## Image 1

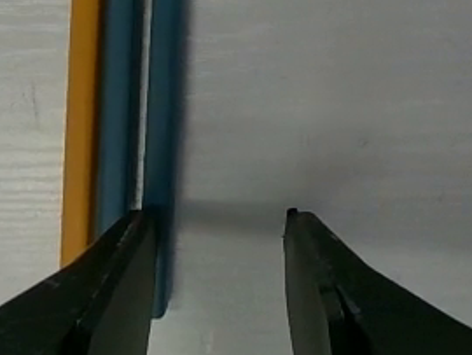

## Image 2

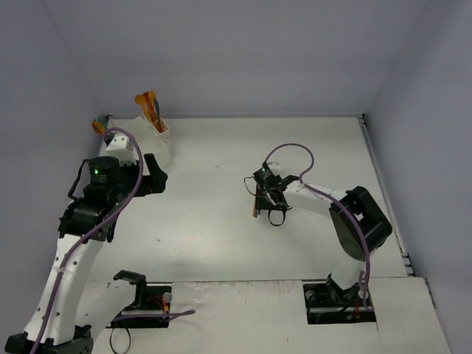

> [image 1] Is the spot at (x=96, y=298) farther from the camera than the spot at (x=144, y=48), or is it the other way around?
the spot at (x=144, y=48)
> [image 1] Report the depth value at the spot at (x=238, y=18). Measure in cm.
13.6 centimeters
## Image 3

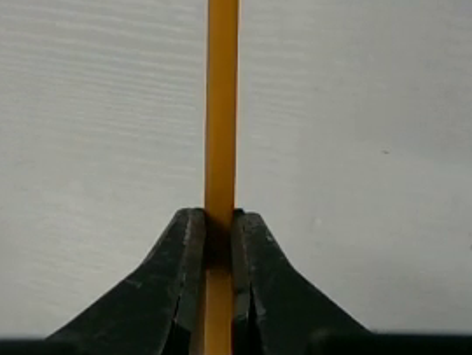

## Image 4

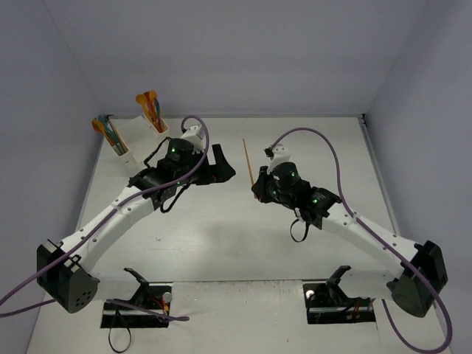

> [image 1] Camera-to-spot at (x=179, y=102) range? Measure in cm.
14.5 centimeters
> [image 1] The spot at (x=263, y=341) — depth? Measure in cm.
16.9 centimeters
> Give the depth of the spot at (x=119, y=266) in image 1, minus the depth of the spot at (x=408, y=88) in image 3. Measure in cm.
-12.0 centimeters
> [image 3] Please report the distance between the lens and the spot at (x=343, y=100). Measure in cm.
23.4 centimeters
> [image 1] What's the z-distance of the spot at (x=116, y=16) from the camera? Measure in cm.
13.7 centimeters
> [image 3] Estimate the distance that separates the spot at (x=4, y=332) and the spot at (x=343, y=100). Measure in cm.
16.0 centimeters
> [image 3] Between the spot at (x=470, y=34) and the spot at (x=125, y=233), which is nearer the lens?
the spot at (x=470, y=34)
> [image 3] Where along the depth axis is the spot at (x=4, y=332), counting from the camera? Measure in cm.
27.4 centimeters
